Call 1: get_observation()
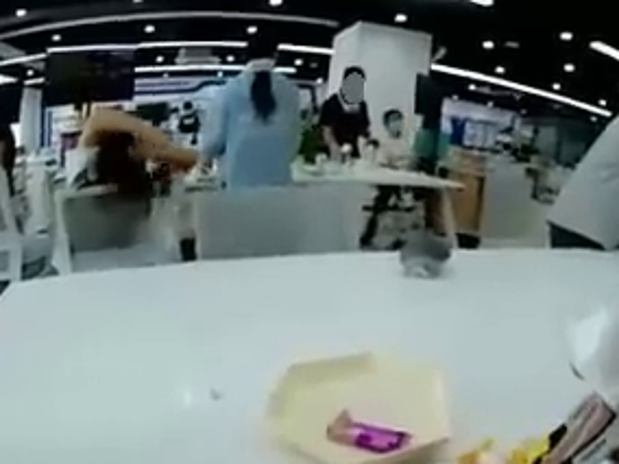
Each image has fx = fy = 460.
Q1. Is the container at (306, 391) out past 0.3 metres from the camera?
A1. Yes.

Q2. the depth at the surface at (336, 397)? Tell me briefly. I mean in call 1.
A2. It's about 0.529 metres away.

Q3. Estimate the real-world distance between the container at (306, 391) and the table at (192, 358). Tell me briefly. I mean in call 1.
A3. Around 0.192 metres, point to point.

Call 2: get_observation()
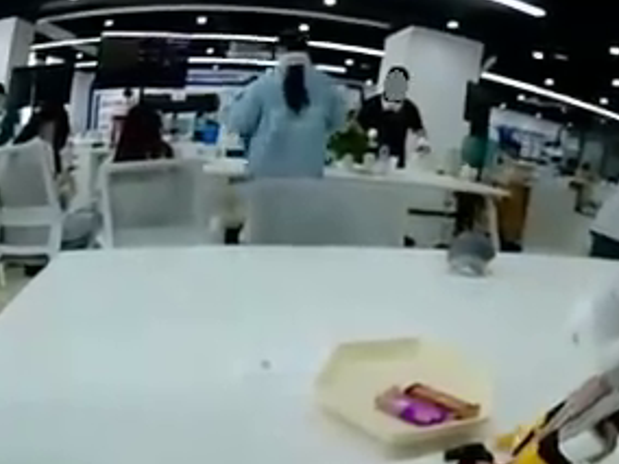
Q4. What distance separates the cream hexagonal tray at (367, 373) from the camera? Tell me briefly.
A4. The depth is 0.558 metres.

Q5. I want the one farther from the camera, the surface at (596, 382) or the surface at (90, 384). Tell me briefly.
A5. The surface at (90, 384), I'd say.

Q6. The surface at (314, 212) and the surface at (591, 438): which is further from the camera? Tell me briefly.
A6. That's the surface at (314, 212).

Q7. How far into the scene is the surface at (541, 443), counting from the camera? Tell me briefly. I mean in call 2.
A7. Roughly 0.291 metres from the viewpoint.

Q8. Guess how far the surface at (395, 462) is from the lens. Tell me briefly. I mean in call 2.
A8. 0.399 metres or so.

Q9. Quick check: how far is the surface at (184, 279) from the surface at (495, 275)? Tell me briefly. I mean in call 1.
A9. Straight line: 0.730 metres.

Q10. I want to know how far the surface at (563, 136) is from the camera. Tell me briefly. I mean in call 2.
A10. Roughly 5.286 metres from the viewpoint.

